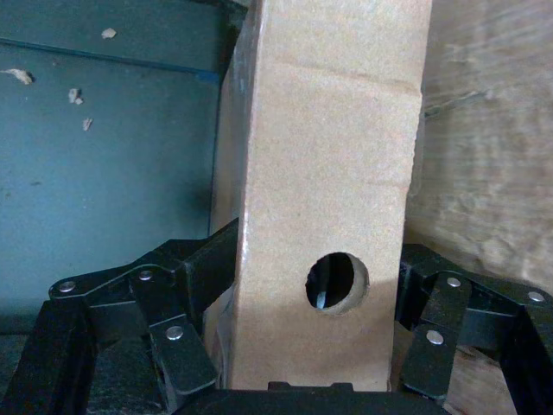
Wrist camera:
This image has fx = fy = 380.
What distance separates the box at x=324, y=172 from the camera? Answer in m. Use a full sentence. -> Looking through the camera, the box at x=324, y=172 is about 0.12m away.
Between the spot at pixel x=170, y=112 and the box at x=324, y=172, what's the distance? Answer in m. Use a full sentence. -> Measured point to point, the spot at pixel x=170, y=112 and the box at x=324, y=172 are 0.16m apart.
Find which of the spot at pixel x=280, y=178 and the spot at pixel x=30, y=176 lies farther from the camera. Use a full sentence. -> Comparing the spot at pixel x=280, y=178 with the spot at pixel x=30, y=176, the object at greater depth is the spot at pixel x=30, y=176.
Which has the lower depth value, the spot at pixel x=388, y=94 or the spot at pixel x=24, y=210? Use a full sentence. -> Of the spot at pixel x=24, y=210 and the spot at pixel x=388, y=94, the one nearer the lens is the spot at pixel x=388, y=94.
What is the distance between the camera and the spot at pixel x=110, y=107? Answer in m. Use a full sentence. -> The distance from the camera to the spot at pixel x=110, y=107 comes out to 0.23m.
